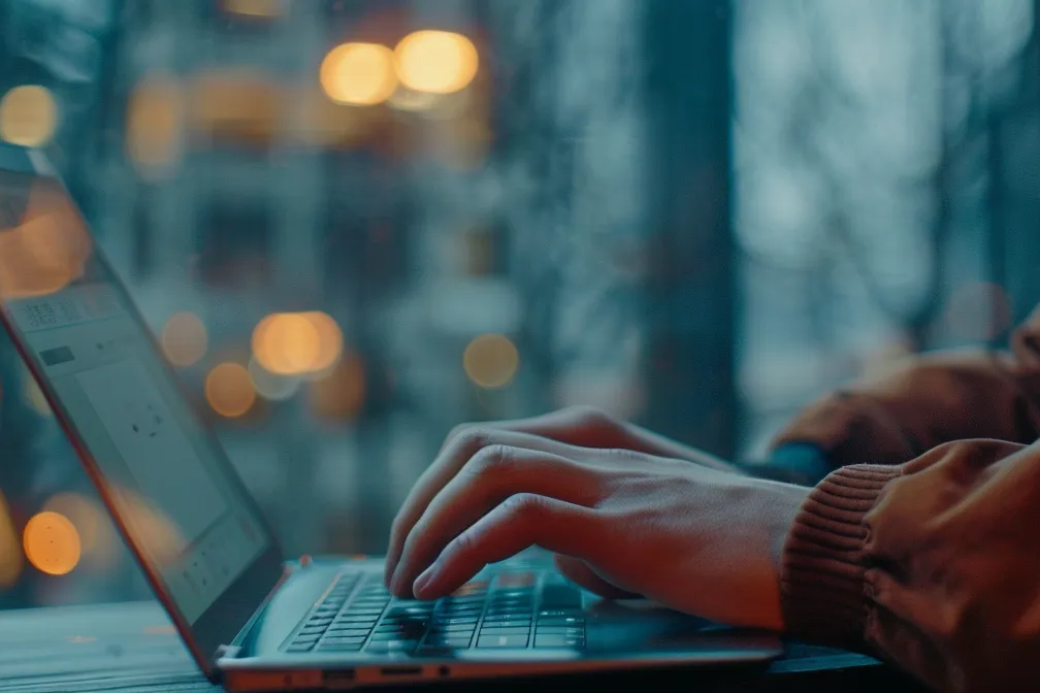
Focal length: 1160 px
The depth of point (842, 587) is 399 millimetres.
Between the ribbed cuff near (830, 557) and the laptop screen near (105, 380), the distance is 290 millimetres.
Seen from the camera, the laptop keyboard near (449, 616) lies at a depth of 448 millimetres.
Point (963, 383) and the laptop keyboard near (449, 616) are 363 millimetres apart.
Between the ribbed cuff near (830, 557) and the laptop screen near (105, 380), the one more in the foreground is the ribbed cuff.
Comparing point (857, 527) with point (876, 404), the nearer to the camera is point (857, 527).
